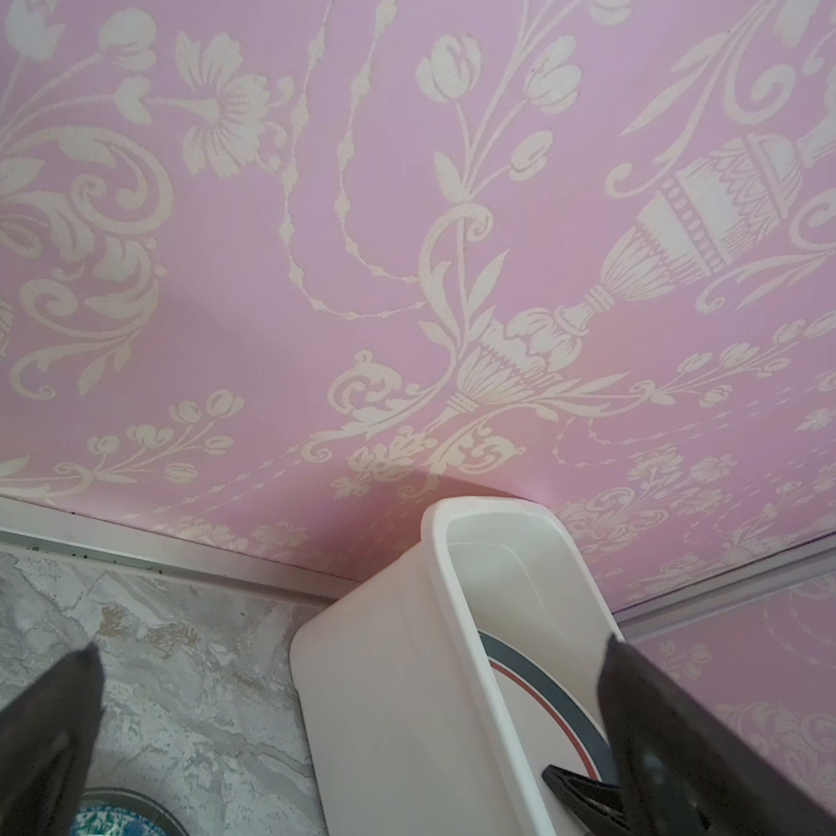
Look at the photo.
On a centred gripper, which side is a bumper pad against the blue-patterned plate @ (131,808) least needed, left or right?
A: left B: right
B
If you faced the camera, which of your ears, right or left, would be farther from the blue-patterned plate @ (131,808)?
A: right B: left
B
